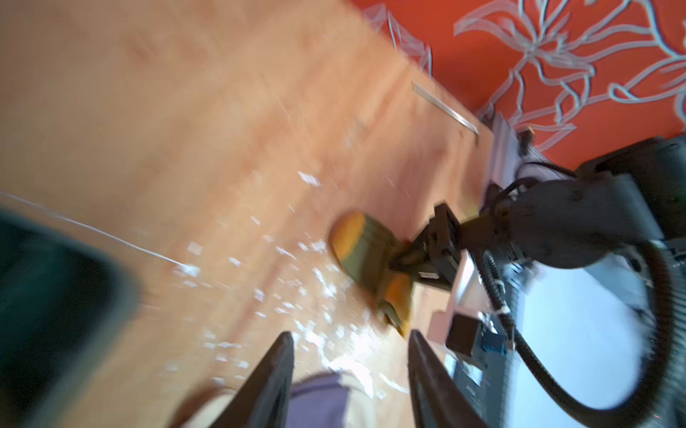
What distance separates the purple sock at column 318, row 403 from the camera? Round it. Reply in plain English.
As far as I can tell, the purple sock at column 318, row 403 is 26 cm from the camera.
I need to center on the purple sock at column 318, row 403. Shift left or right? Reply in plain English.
Relative to the end effector, the purple sock at column 318, row 403 falls on the left.
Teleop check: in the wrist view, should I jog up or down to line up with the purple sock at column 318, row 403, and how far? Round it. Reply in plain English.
The gripper's vertical error to the purple sock at column 318, row 403, expressed in its own frame, is 20 cm down.
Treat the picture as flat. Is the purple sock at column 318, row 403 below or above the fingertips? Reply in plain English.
In the picture, the purple sock at column 318, row 403 is below the fingertips.
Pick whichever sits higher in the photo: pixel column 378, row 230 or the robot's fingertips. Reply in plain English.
Pixel column 378, row 230 is higher in the photo.
